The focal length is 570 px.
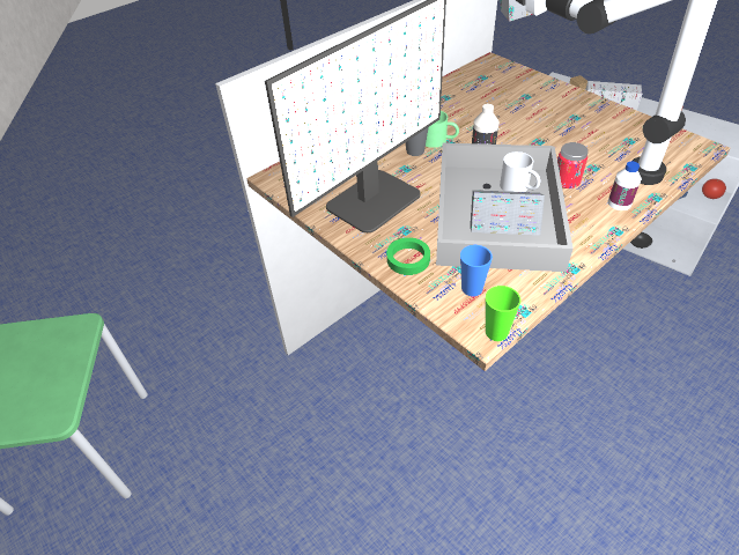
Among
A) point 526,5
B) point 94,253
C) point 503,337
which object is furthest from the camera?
point 94,253

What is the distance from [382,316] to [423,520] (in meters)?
0.84

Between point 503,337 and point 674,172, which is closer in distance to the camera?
point 503,337

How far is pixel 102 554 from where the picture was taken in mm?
1754

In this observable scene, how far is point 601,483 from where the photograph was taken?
6.020ft

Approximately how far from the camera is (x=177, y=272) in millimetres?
2582

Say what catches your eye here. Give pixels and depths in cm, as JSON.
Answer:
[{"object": "box", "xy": [507, 212], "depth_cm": 134.4}, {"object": "cup", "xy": [474, 274], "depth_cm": 121.6}]

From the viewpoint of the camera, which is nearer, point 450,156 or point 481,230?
point 481,230

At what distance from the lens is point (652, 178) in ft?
4.92

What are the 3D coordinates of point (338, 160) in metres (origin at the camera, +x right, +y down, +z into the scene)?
(-0.073, -0.273, 1.325)

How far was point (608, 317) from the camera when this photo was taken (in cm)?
229.6

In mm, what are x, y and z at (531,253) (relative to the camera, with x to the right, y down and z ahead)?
(367, -54, 1288)

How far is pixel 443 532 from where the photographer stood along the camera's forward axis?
1754 millimetres

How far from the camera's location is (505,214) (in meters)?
1.35

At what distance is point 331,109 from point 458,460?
125.3 cm

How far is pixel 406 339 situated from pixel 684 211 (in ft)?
4.01

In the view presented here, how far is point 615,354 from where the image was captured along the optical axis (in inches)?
85.55

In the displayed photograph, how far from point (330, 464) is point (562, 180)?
3.846 ft
